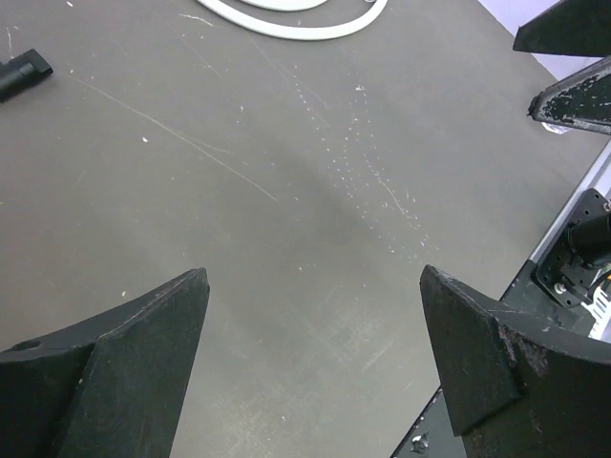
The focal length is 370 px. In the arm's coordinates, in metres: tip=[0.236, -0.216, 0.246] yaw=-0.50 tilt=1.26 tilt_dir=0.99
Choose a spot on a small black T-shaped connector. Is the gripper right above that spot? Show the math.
Small black T-shaped connector: at (29, 69)
Where the gripper would land: (251, 336)
Error right in the image ≈ -0.233 m
Error up in the image ≈ 0.235 m
Image right, in the arm's axes = (cos(yaw), sin(yaw)) = (cos(-0.50), sin(-0.50)) = (0.878, -0.479)
Image up, in the arm's axes = (-sin(yaw), cos(yaw)) = (0.479, 0.878)
Move = error right × image right + error up × image up = -0.233 × (0.878, -0.479) + 0.235 × (0.479, 0.878) = (-0.092, 0.318) m
Target = tip + move = (0.236, -0.216) + (-0.092, 0.318) = (0.144, 0.102) m
Length of the move = √((-0.092)² + 0.318²) = 0.331 m
Lined up (within 0.02 m)? 0.331 ≥ 0.02, so no
